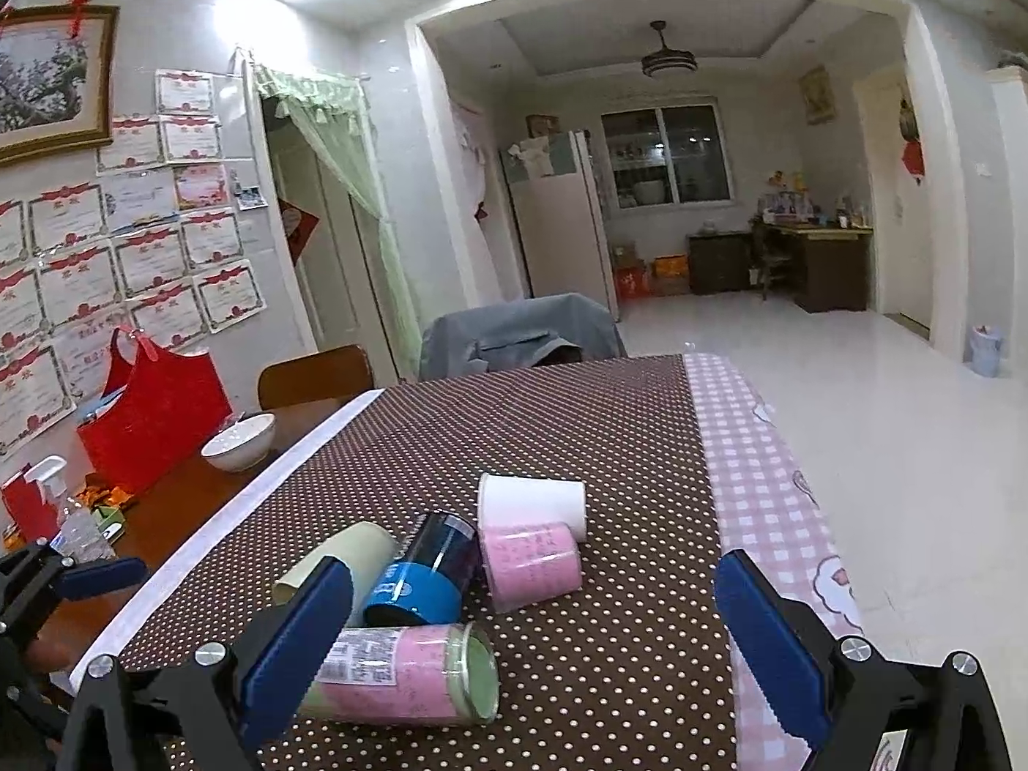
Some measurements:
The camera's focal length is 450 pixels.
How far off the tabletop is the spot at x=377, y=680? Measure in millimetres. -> 58 millimetres
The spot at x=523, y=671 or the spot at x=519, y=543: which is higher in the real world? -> the spot at x=519, y=543
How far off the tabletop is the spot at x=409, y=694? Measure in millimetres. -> 51 millimetres
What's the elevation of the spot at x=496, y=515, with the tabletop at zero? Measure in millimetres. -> 57 millimetres
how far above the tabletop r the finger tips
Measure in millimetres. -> 172 millimetres
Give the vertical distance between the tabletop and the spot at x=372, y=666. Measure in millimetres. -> 62 millimetres
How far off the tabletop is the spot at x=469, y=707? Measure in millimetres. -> 40 millimetres
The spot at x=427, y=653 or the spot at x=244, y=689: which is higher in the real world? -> the spot at x=244, y=689
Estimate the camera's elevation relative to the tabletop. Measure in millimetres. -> 260 millimetres
